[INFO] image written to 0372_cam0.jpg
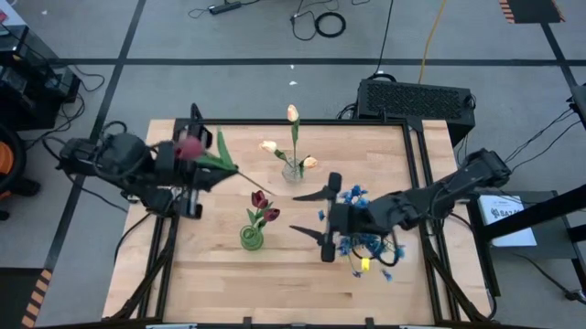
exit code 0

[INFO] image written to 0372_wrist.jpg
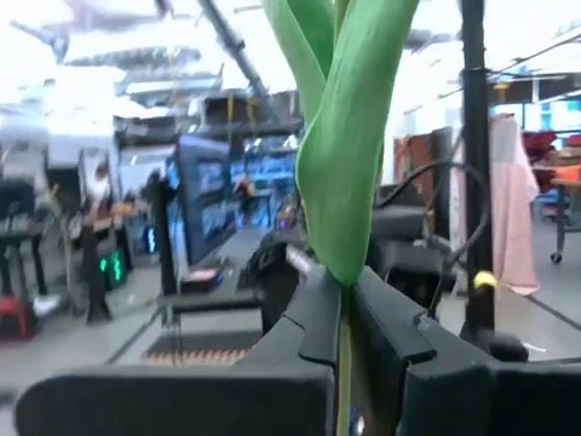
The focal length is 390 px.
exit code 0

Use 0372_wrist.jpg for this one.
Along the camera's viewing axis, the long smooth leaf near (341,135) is 9 centimeters out.
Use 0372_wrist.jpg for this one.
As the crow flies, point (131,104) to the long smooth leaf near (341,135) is 553 centimeters.
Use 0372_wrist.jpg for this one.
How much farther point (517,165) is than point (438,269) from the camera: 327 centimeters.
